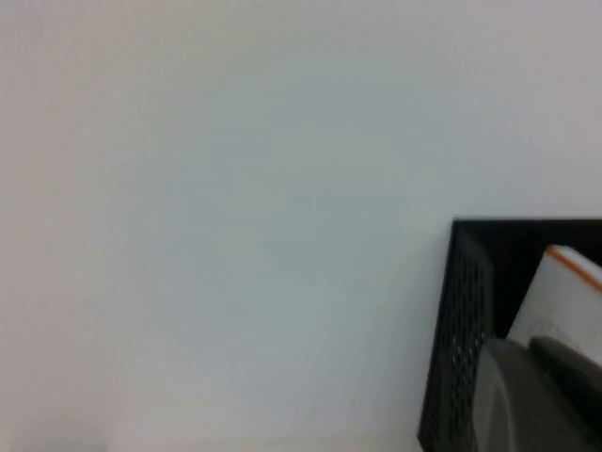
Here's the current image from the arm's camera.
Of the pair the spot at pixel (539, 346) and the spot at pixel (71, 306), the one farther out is the spot at pixel (71, 306).
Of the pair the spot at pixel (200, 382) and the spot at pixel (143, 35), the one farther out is the spot at pixel (200, 382).
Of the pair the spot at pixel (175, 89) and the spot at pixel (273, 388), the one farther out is the spot at pixel (273, 388).
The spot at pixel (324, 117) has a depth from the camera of 516 millimeters.
